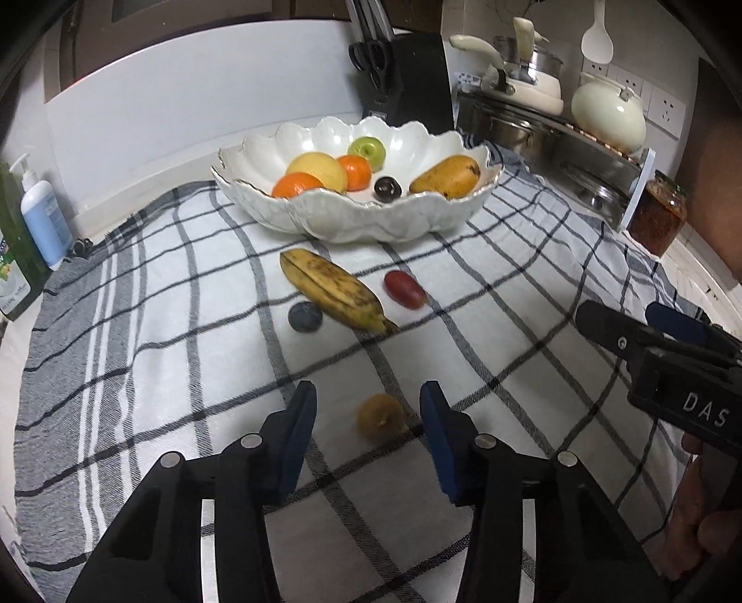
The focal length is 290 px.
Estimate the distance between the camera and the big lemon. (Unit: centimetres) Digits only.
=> 22.4
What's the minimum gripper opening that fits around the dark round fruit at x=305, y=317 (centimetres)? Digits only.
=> 2.1
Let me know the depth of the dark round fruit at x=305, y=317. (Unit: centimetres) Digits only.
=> 16.7
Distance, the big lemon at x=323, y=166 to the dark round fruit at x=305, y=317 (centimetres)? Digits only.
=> 14.4
